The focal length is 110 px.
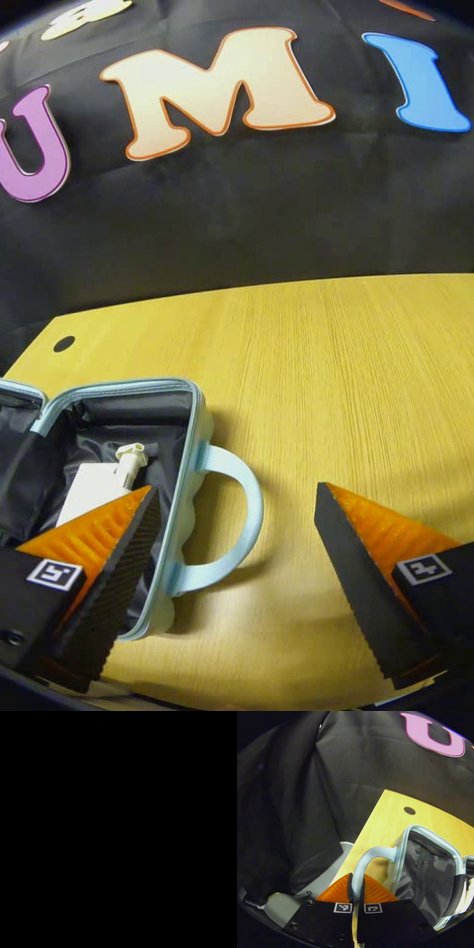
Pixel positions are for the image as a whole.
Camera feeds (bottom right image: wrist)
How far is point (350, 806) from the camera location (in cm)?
66.7

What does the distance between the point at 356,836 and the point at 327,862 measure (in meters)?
0.343

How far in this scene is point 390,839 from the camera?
11.75 inches

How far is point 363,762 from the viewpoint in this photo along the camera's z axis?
0.432m

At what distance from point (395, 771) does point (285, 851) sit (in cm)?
79.3

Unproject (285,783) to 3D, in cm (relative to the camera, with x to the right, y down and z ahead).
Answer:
(-32.1, -24.2, 36.0)

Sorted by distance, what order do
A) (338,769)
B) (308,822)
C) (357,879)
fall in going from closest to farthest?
(357,879)
(338,769)
(308,822)

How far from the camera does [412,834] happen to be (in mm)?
216

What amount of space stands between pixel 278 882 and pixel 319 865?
0.370 meters

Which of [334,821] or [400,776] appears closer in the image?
[400,776]

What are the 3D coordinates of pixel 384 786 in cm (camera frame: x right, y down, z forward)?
(14.9, -26.0, 50.2)

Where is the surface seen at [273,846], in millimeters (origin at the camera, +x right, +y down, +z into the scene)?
(-461, 106, 453)

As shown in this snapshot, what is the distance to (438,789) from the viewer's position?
364 millimetres

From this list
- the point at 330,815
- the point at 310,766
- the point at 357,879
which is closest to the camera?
the point at 357,879

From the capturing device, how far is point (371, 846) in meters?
0.279

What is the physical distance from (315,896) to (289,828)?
59.2 cm

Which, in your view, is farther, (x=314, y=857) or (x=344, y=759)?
(x=314, y=857)

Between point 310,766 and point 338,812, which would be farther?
point 338,812

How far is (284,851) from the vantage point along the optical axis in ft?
1.740

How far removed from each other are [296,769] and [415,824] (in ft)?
1.914

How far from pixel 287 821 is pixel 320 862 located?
1.467ft

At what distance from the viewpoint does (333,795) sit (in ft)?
1.966

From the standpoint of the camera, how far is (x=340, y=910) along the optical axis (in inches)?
2.12
